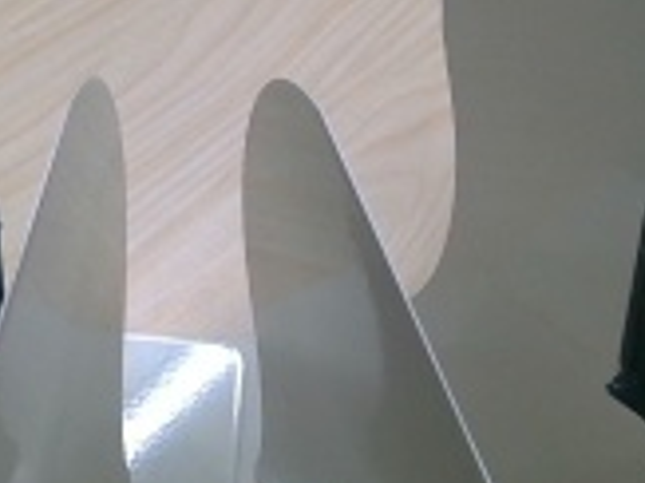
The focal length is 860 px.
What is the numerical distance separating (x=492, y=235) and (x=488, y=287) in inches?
0.53

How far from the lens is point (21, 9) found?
1.261 ft

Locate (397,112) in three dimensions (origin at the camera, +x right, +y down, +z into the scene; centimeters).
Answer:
(3.1, -5.4, 36.0)

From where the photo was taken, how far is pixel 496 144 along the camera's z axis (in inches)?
8.09

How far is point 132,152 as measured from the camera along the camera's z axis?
12.97 inches

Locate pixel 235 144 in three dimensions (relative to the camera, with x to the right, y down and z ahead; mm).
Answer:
(-35, -38, 337)

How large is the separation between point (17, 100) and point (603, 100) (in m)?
0.249

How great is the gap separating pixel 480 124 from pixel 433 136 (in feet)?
0.475

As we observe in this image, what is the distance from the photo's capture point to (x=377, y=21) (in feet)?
1.318

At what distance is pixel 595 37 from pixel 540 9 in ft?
0.053

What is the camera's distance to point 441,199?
32.9 centimetres

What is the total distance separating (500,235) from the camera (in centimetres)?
21.1

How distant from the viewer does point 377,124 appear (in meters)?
0.353

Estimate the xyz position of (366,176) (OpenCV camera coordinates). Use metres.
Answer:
(0.016, -0.025, 0.333)

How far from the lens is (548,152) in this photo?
0.624 ft

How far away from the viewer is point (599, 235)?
7.13 inches
